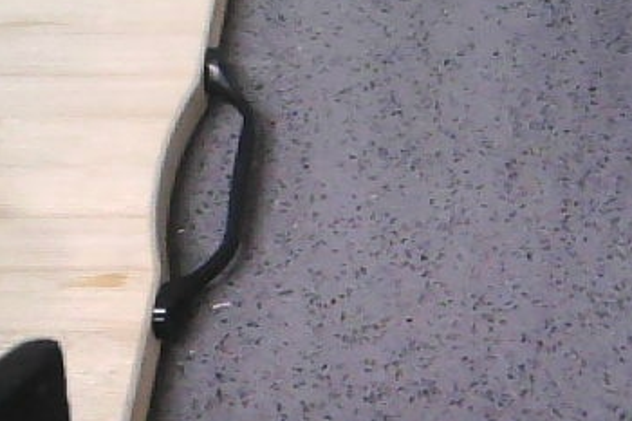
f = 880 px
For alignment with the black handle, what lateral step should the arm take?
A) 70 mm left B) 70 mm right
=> A) 70 mm left
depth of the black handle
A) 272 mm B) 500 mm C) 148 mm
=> A) 272 mm
